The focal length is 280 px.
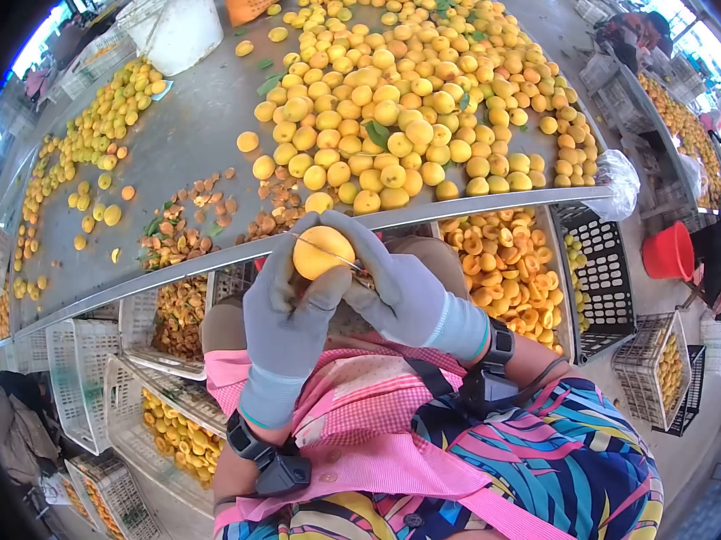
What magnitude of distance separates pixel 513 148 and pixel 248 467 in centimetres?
69.2

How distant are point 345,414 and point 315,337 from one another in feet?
0.536

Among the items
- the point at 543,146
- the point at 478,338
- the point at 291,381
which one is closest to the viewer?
the point at 291,381

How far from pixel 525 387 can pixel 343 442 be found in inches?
8.25

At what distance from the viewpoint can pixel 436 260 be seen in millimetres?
403

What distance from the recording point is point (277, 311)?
197mm

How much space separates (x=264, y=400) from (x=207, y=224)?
39.6cm

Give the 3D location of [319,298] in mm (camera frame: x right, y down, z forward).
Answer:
(-30, 20, 200)

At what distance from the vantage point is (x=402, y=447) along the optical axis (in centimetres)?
19.8

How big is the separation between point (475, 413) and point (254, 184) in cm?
50.0

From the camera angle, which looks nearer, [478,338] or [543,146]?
[478,338]

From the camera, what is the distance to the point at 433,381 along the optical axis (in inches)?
13.02

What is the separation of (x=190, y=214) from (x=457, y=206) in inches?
20.22

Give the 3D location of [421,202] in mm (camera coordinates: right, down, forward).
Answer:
(113, -127, 500)

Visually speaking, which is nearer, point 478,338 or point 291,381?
point 291,381

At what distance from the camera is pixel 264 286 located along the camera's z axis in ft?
0.641

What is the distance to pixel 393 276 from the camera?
20.9cm

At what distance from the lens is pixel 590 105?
1172 mm

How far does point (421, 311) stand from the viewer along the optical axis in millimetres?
219

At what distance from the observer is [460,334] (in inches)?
9.33

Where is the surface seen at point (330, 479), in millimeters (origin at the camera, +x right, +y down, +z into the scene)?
(-29, 174, 183)

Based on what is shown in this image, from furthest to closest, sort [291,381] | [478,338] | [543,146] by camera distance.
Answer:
[543,146] → [478,338] → [291,381]
